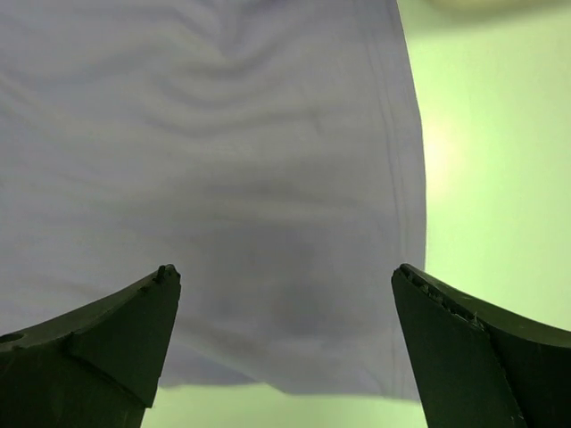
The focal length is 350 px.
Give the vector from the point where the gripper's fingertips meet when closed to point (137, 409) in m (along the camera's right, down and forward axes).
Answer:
(-0.044, 0.035, -0.043)

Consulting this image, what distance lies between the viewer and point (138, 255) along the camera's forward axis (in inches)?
10.86

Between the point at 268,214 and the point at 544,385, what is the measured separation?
213 millimetres

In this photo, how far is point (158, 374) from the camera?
12.3 cm

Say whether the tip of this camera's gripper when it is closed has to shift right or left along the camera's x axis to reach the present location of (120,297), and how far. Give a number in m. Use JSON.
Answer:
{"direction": "left", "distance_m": 0.048}

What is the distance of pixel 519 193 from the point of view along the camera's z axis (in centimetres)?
24.7

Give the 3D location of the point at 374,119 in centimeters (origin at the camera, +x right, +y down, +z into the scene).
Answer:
(6.2, -7.0, 24.9)

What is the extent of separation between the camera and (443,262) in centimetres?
25.6

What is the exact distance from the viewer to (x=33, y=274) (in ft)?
0.93

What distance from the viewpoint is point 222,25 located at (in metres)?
0.25

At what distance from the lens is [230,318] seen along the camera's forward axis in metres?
0.27

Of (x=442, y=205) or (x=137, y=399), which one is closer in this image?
(x=137, y=399)

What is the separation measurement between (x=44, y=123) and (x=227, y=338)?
223mm

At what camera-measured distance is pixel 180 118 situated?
26.1cm

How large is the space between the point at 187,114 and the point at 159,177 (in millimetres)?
53

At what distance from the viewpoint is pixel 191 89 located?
25.8cm

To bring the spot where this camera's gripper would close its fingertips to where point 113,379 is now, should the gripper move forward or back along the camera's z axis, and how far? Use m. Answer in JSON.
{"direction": "back", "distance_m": 0.058}

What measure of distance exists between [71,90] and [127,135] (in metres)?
0.06

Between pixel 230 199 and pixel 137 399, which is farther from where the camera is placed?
pixel 230 199

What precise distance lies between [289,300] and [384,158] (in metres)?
0.13

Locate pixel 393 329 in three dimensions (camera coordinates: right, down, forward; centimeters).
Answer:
(8.2, 8.5, 26.5)

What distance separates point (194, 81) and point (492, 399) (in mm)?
257

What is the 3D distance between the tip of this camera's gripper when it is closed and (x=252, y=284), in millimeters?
127

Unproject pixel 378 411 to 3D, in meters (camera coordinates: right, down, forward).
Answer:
(0.073, 0.153, 0.273)
